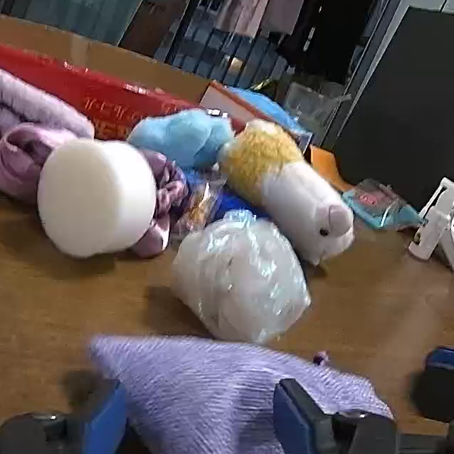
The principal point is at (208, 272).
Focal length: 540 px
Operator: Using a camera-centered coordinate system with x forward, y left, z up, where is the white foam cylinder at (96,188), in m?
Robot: [0.252, 0.052, 0.036]
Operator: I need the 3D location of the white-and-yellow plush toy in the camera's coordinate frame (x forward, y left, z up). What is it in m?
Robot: [0.377, -0.045, 0.069]
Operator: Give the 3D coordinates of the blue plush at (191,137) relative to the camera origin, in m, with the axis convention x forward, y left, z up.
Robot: [0.370, 0.009, 0.088]
